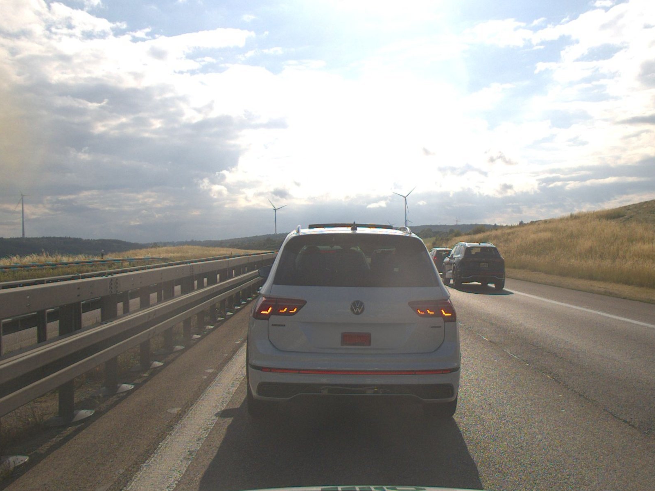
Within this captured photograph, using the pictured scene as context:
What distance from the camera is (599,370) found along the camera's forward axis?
812 centimetres

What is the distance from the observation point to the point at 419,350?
16.5 feet

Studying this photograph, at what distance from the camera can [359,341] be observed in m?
5.19

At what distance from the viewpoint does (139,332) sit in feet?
23.4

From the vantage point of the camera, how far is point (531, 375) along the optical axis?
7.82 m

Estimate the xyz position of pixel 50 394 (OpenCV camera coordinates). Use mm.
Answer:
(-1993, 1020, 4799)

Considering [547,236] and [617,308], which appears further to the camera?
[547,236]

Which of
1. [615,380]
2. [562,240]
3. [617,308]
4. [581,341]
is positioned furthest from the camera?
[562,240]

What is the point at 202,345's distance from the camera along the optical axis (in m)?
10.3

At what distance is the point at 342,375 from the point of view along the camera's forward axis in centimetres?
495

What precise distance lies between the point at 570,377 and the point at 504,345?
2631 millimetres

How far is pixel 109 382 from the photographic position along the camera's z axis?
800 cm

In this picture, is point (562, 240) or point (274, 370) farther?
point (562, 240)

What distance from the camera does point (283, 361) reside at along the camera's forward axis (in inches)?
207

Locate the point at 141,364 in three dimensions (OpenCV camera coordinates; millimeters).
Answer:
(-2466, 1512, 8831)

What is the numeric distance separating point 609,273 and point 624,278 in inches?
70.8

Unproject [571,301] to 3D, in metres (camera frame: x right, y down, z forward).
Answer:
(7.03, 1.55, 18.97)

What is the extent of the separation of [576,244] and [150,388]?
157 ft

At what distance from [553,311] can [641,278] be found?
13456 mm

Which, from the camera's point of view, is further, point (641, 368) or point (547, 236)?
point (547, 236)

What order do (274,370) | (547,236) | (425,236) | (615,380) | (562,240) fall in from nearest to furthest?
1. (274,370)
2. (425,236)
3. (615,380)
4. (562,240)
5. (547,236)

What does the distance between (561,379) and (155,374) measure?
15.9ft

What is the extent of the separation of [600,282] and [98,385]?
2559cm
